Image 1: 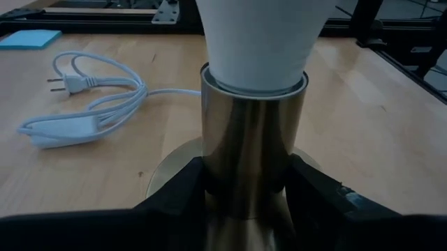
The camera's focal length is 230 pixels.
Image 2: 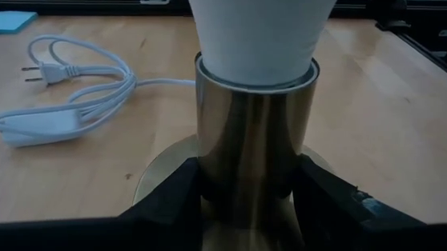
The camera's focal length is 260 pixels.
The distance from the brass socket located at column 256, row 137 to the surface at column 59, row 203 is 17.2 cm.
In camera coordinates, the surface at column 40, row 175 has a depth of 20.0 cm.
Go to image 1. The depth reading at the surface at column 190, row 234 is 6.7 cm.
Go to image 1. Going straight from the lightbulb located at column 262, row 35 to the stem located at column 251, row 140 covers 3.4 cm.
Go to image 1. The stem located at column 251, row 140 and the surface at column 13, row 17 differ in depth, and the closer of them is the stem located at column 251, row 140.
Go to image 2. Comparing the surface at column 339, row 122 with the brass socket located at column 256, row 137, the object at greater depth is the surface at column 339, row 122.
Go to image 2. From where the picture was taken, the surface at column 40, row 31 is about 39.5 cm away.
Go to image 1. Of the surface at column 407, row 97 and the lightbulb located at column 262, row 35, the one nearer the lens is the lightbulb located at column 262, row 35.
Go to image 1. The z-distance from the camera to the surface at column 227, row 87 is 7.3 cm.
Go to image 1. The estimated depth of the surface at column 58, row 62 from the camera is 35.4 cm.
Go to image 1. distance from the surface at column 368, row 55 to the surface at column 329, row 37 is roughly 9.8 cm
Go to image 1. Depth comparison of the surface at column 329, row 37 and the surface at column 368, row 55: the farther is the surface at column 329, row 37.
